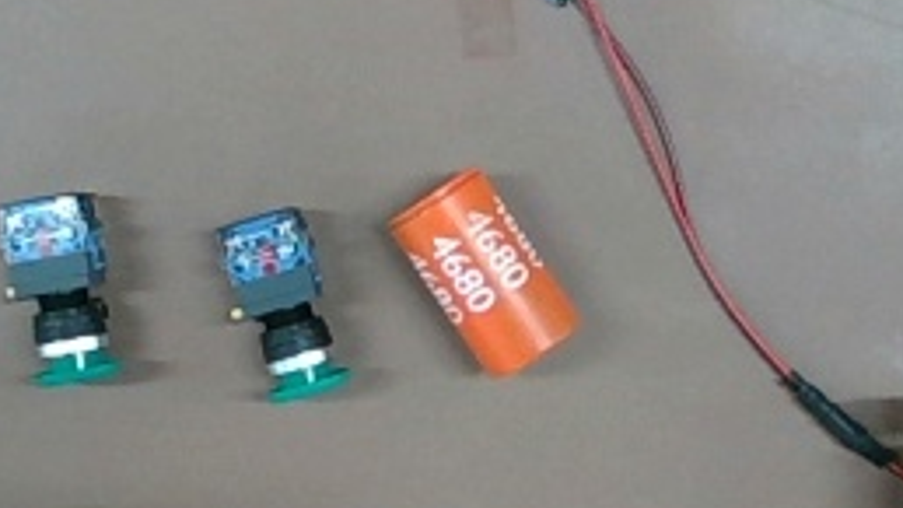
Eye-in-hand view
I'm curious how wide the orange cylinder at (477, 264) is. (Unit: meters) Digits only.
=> 0.046
